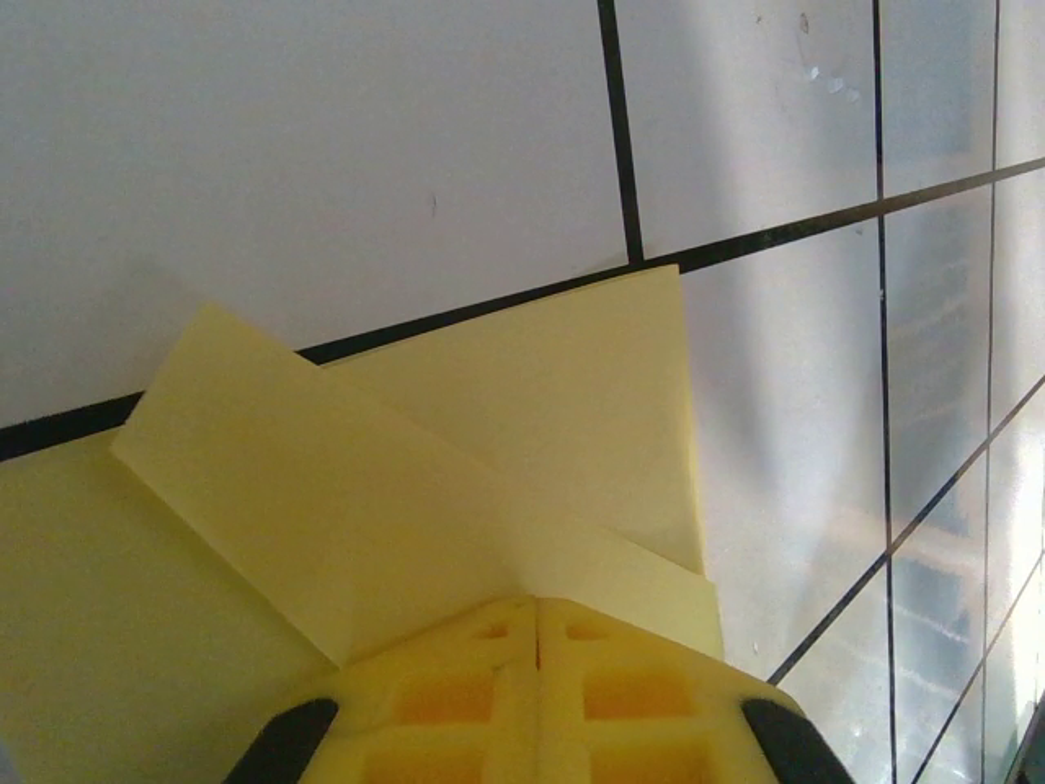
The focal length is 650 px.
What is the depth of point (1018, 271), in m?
0.26
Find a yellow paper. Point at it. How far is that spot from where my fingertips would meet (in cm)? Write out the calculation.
Where the fingertips would meet: pixel (529, 631), depth ≈ 9.4 cm
Yellow paper: pixel (371, 531), depth ≈ 7.6 cm
Ahead = object depth − fingertip depth = 7.6 − 9.4 = -1.8 cm
Right of the fingertips ≈ -1.9 cm
Down from the fingertips ≈ -1.8 cm
Total distance = √(ahead² + right² + down²) = √((-1.8)² + (-1.9)² + (-1.8)²) = 3.2 cm
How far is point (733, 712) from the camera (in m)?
0.06
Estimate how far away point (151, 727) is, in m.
0.06
